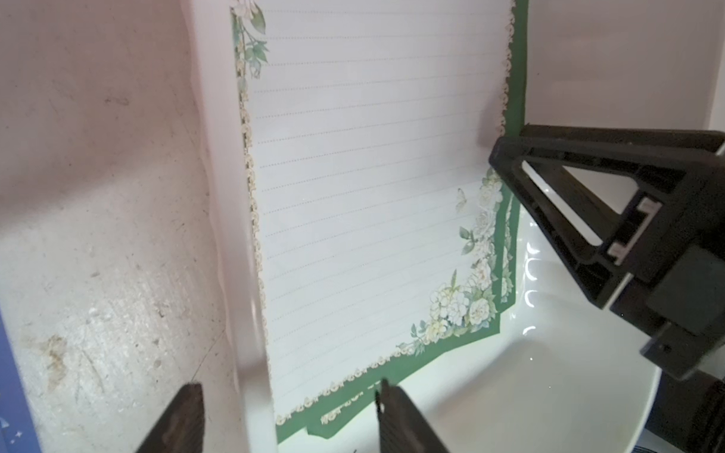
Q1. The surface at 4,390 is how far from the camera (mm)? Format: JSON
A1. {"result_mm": 122}

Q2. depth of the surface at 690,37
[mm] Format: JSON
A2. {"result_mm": 220}

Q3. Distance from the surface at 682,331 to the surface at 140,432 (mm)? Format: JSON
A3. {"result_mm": 213}

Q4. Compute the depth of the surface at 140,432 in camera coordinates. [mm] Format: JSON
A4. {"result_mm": 159}

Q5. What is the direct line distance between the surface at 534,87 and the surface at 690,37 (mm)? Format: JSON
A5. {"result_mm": 67}

